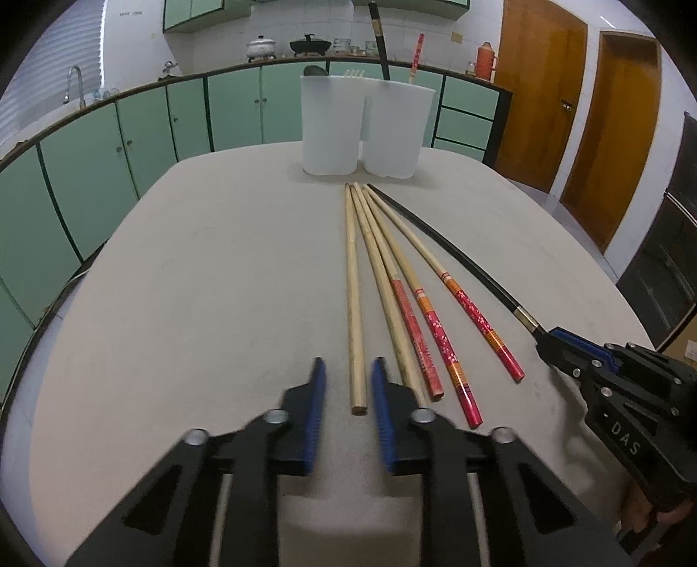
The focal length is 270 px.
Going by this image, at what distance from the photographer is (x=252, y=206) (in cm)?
23.5

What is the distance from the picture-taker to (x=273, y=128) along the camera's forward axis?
1.558 meters

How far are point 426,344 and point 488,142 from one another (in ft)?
6.086

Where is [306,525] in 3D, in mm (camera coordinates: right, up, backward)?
(-17, -91, -77)

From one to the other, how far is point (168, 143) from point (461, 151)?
1908 millimetres

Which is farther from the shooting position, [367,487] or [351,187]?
[351,187]

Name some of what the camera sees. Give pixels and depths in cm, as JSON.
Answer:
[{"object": "beige table", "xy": [196, 284], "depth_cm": 16.2}, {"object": "black chopstick", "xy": [458, 253], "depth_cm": 19.9}]

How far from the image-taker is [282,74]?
1255 mm

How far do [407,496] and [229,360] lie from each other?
0.108m

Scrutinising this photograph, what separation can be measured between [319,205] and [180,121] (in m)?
1.803

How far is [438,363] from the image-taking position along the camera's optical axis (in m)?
0.134

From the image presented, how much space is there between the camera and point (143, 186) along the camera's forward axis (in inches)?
43.14

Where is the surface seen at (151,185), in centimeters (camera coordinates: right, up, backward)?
(-116.0, 66.0, -116.1)

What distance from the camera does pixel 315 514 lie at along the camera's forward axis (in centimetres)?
8.1

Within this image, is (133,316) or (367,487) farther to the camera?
(133,316)

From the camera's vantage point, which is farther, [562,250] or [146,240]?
[562,250]

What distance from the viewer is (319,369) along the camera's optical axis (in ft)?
0.376

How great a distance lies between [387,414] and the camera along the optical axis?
8.5 centimetres
